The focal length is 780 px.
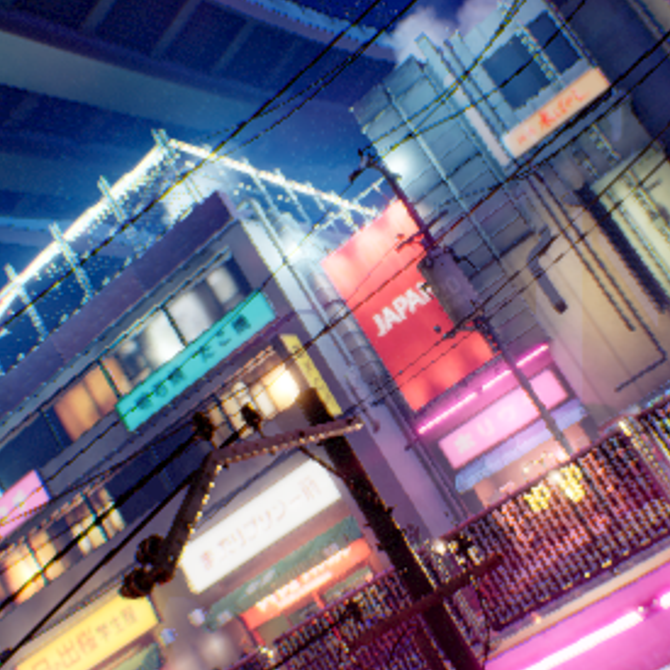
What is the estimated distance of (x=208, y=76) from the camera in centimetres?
3672

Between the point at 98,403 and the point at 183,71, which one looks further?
the point at 183,71

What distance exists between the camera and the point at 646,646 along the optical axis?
695 centimetres

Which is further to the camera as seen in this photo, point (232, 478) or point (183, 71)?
point (183, 71)

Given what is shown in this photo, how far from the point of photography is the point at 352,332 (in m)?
21.5

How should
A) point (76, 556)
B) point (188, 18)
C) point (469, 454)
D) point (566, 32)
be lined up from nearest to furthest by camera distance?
1. point (566, 32)
2. point (469, 454)
3. point (76, 556)
4. point (188, 18)

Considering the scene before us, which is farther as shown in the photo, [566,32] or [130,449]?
[130,449]

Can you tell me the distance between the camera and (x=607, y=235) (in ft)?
56.7

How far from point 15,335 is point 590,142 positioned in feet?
130

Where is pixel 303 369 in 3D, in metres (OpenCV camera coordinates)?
(-0.71, 0.87, 19.83)

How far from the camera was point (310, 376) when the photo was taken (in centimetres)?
1992

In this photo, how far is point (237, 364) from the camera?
21.5 meters

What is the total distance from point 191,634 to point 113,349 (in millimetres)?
8471

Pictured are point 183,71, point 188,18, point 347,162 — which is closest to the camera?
point 188,18

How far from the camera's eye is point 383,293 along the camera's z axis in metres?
21.3

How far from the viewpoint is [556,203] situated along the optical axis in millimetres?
19184

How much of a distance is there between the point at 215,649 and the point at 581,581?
1684cm

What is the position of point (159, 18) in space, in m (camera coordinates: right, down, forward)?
(-6.88, -12.77, 32.81)

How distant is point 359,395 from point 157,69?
20165 millimetres

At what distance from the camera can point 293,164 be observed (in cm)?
4862

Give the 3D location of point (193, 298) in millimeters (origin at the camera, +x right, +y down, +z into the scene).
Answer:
(-3906, -1024, 22895)

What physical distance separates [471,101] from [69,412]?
1516cm

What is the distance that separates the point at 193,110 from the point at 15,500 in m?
19.2
